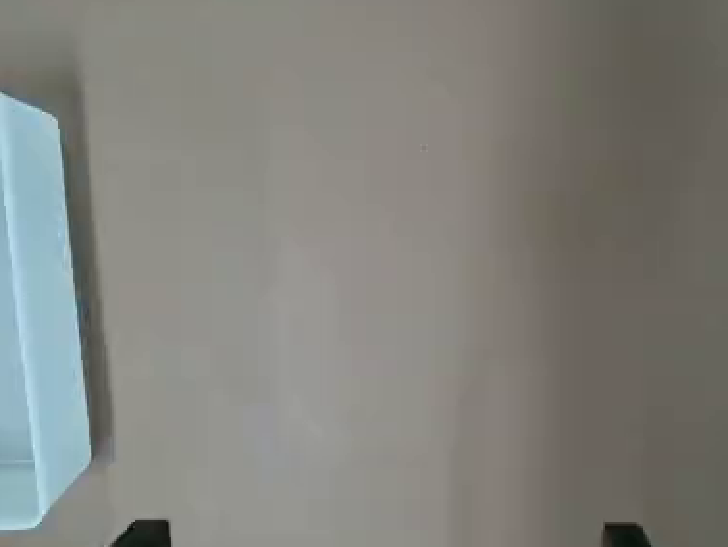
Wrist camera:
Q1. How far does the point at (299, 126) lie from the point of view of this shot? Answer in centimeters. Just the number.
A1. 62.0

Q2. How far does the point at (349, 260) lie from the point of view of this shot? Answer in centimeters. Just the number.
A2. 62.9

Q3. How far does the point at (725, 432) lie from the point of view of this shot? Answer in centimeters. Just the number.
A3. 61.4

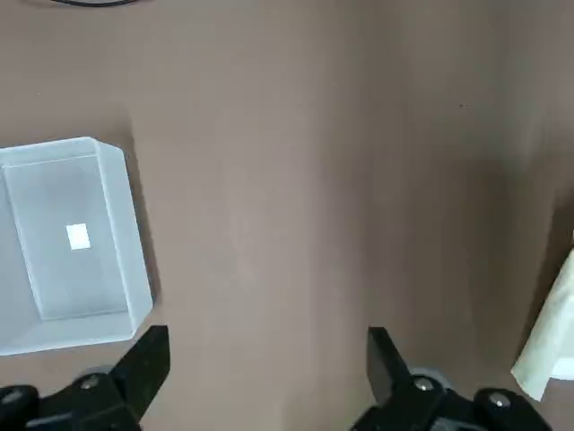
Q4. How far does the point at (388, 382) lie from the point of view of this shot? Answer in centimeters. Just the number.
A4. 10.8

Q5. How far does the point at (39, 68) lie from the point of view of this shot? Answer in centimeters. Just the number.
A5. 59.3

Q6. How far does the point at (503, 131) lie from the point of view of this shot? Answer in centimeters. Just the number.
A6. 60.0

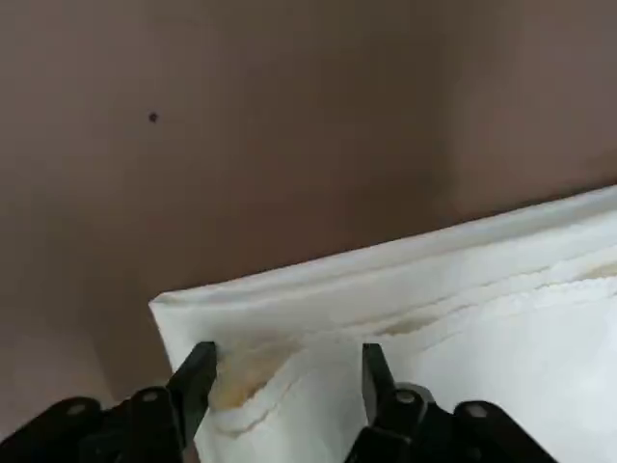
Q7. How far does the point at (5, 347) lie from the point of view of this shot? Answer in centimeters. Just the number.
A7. 15.2

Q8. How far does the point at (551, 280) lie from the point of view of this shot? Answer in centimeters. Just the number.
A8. 18.9

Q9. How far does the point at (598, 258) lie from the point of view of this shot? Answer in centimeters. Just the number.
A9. 19.1

